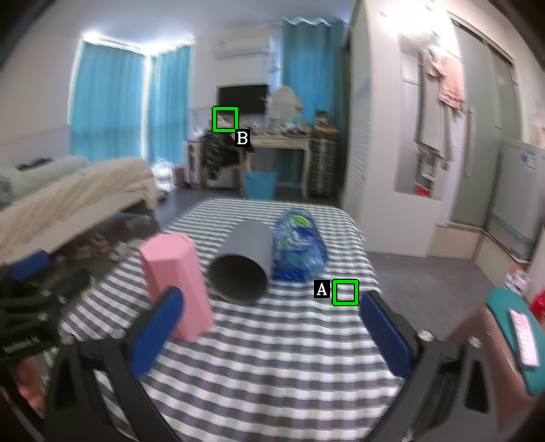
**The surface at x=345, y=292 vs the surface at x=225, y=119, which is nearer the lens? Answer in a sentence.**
Of the two, the surface at x=345, y=292 and the surface at x=225, y=119, the one nearest the camera is the surface at x=345, y=292.

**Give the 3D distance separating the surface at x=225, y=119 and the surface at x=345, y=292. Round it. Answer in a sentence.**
Going straight from the surface at x=225, y=119 to the surface at x=345, y=292 covers 2.94 m.

